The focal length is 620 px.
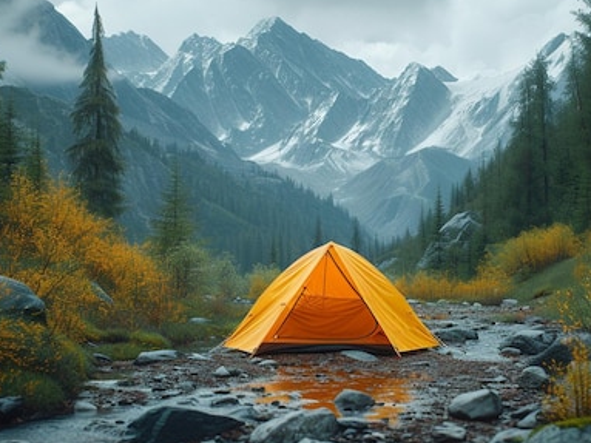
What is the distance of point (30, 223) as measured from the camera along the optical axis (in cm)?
2044

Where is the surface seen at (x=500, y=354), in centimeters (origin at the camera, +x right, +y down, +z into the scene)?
(543, 351, 1614)

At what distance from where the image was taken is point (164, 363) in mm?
15165

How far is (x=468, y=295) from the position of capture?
38.6 meters

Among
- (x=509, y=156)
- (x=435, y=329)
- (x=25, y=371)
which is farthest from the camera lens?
(x=509, y=156)

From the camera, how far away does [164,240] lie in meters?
36.3

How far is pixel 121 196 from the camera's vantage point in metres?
38.0

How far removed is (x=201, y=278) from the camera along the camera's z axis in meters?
30.0

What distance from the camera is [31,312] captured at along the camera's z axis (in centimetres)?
1231

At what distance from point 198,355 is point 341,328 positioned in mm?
3845

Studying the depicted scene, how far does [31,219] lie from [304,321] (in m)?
9.90

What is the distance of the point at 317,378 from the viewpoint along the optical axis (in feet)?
43.3

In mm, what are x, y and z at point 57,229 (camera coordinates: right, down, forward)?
(-8106, 258, 21521)

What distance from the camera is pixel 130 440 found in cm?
821

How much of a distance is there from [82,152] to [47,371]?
2845 cm

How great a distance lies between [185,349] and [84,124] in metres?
24.4

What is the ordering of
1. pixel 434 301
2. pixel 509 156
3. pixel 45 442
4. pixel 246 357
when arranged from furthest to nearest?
pixel 509 156 > pixel 434 301 > pixel 246 357 > pixel 45 442

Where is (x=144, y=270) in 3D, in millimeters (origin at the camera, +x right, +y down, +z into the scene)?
(-5363, 1753, 22279)

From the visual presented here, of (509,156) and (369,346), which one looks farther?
(509,156)

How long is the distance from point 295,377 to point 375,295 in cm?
405

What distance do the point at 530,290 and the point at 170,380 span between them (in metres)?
27.2

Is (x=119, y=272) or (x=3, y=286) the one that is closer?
(x=3, y=286)
